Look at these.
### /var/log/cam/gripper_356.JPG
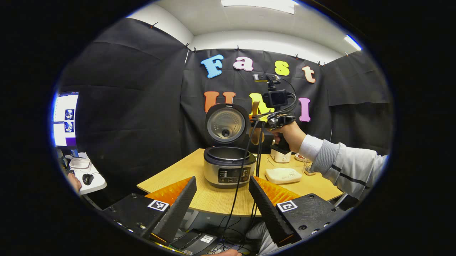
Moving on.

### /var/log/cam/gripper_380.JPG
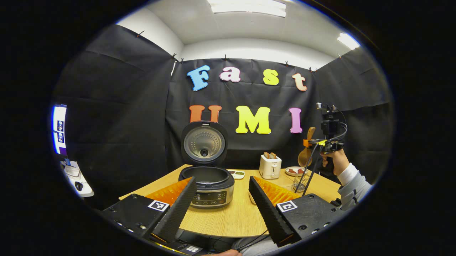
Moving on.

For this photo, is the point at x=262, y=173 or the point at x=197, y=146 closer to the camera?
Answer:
The point at x=197, y=146.
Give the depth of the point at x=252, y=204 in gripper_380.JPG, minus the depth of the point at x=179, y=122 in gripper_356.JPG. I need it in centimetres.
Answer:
-69.0 centimetres.
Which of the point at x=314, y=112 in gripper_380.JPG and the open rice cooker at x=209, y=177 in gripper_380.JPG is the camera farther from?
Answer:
The point at x=314, y=112 in gripper_380.JPG.
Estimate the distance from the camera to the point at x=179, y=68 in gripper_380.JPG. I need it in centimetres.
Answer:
Approx. 105.8 centimetres.
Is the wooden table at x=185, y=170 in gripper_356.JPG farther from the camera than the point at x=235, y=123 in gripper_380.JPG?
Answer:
No.
